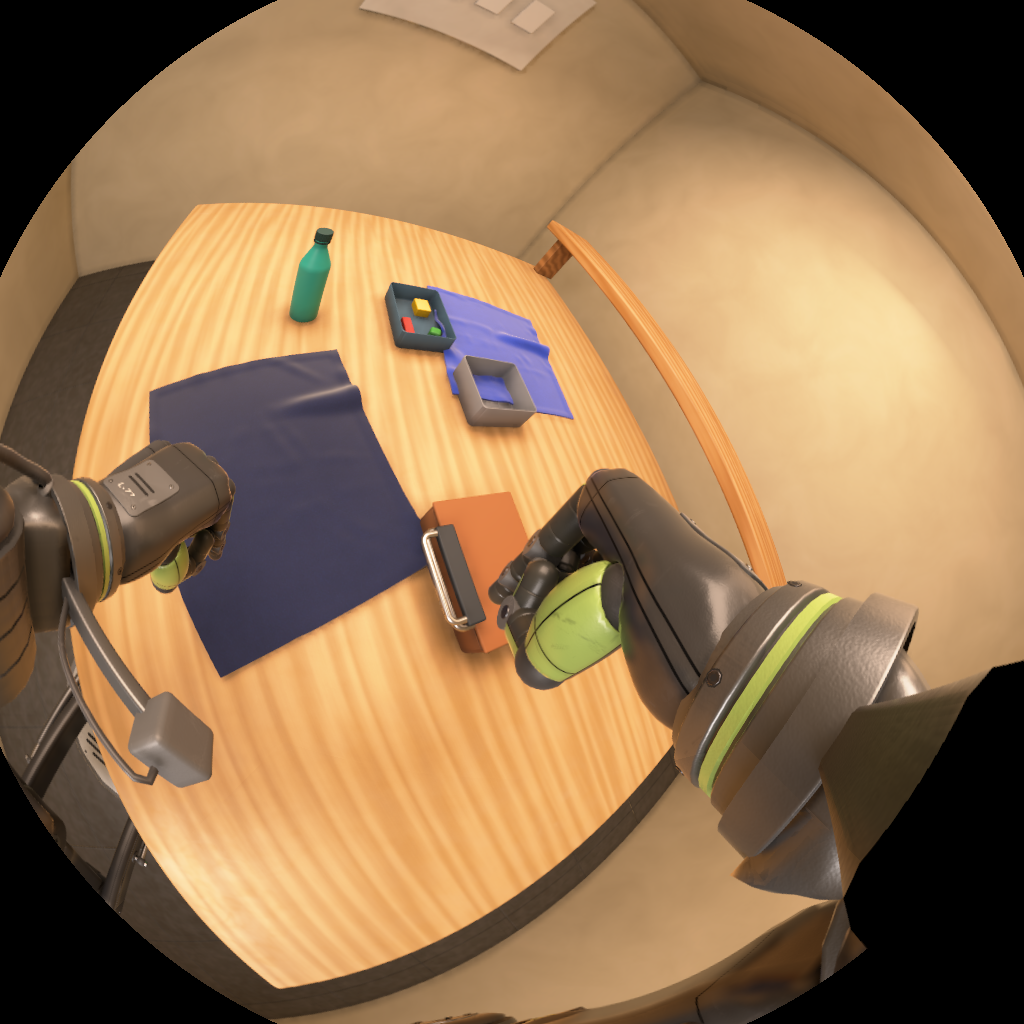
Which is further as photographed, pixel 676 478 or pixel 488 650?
pixel 676 478

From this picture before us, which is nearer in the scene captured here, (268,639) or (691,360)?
(268,639)

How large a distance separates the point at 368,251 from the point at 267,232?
0.29m

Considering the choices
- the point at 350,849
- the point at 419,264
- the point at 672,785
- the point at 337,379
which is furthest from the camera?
the point at 672,785

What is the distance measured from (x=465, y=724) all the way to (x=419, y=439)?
0.43 meters

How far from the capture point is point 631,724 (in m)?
0.54

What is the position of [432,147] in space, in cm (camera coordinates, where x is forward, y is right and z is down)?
(109.6, -45.7, -209.7)

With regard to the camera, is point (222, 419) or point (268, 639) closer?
point (268, 639)

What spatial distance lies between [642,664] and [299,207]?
1.26m

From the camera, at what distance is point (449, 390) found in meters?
0.61

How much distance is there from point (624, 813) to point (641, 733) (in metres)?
1.39

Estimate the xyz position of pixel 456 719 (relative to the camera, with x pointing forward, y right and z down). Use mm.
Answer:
(386, -73, 274)

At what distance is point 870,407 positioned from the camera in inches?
31.81

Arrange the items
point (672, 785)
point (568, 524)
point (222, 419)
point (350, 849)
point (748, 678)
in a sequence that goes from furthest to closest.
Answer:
point (672, 785) > point (222, 419) > point (350, 849) > point (568, 524) > point (748, 678)

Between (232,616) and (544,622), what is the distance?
14.92 inches

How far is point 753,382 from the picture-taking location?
4.043ft

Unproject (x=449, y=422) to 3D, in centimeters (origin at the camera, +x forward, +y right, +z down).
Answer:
(58.0, -11.1, -15.8)

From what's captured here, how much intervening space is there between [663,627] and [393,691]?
39.2 cm

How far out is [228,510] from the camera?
174 millimetres

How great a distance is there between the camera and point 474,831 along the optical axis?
318 mm

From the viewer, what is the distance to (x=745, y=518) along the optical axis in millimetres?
740

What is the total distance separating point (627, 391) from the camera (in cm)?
177.8

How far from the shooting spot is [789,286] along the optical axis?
94.8 cm
